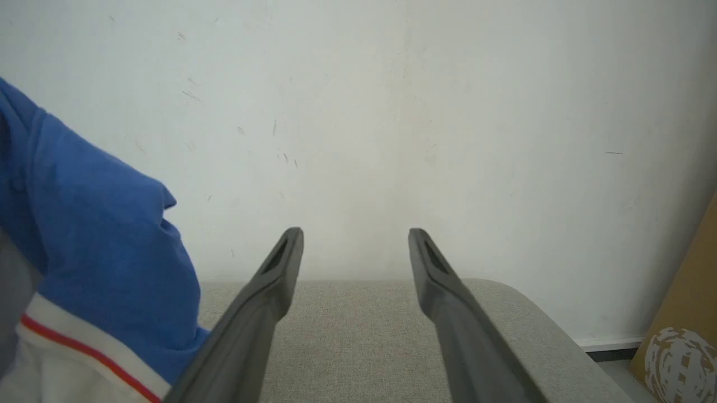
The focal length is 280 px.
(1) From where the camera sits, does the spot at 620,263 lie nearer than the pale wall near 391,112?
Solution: No
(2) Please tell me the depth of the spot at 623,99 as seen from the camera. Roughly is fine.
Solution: Somewhere near 48 cm.
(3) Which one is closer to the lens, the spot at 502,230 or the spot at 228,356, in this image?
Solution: The spot at 228,356 is closest.
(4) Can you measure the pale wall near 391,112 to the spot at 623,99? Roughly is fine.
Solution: Estimated: 42 cm.
